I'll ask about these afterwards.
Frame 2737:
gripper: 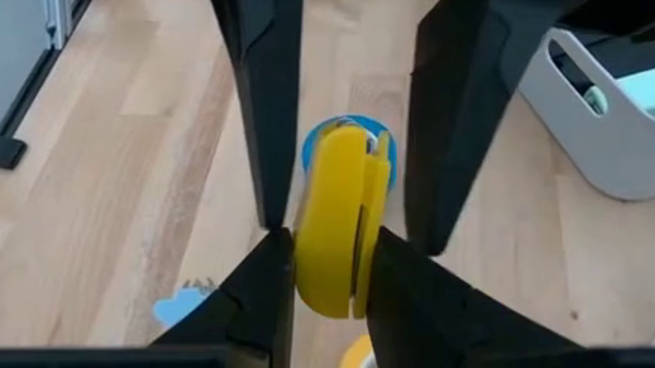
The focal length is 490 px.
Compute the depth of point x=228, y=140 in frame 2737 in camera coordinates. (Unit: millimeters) 365 mm
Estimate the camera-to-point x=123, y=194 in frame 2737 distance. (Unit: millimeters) 347 mm
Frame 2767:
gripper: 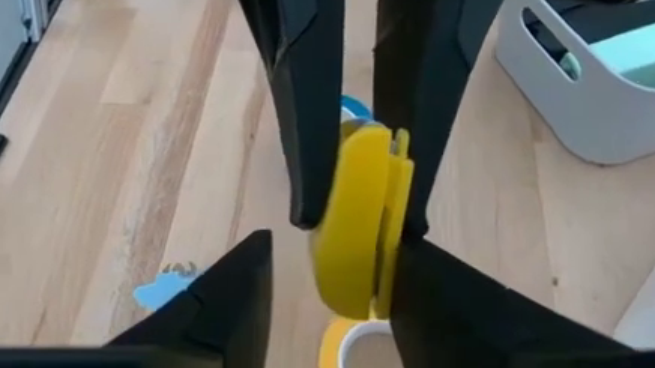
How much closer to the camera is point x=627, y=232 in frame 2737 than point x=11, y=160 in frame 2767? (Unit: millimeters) 56 mm
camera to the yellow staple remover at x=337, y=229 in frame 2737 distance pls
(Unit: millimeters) 96 mm
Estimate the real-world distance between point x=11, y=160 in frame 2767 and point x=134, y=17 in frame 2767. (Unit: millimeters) 168 mm
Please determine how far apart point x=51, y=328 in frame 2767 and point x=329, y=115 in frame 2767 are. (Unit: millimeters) 285 mm
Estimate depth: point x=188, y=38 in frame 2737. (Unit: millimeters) 429 mm
